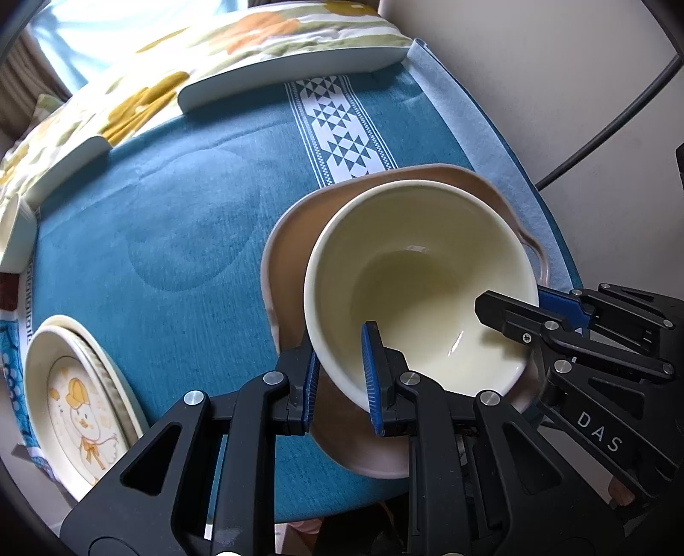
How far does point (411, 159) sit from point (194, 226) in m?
0.19

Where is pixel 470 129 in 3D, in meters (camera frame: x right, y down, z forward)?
(0.113, -0.117, 0.186)

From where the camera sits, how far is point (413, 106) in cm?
23.0

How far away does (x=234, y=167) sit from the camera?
0.660 ft

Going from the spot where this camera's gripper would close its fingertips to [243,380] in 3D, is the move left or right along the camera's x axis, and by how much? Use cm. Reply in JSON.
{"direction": "left", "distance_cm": 6.5}

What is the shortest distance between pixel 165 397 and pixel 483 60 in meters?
0.91

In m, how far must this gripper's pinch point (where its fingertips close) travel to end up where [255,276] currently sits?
0.08

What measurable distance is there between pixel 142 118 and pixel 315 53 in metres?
0.54

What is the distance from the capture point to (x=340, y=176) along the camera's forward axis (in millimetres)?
204

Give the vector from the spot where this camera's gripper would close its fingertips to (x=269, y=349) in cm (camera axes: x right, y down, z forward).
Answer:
(-4.6, 2.1, 3.2)

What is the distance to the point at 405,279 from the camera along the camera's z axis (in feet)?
0.48

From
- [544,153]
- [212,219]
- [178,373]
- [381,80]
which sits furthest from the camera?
[544,153]

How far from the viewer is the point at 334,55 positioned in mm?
212

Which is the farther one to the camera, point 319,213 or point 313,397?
point 319,213

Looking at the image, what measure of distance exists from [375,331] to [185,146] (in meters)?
0.24

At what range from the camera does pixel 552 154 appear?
415 mm

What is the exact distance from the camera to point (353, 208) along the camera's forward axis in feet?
0.37

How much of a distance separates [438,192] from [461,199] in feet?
0.04

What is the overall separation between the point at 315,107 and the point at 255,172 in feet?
0.31

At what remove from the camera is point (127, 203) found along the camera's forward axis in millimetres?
187

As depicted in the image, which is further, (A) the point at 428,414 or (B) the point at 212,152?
(B) the point at 212,152

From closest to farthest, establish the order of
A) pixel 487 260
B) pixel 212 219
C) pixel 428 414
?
pixel 428 414 < pixel 487 260 < pixel 212 219

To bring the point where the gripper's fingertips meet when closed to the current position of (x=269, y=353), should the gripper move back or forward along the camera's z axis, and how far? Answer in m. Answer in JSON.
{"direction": "forward", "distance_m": 0.031}

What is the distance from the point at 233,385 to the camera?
0.15 meters

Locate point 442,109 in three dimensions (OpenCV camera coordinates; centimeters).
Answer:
(9.8, -14.9, 20.7)

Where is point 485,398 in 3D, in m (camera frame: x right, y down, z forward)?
(0.044, 0.040, 0.063)

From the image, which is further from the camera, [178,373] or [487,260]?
[178,373]
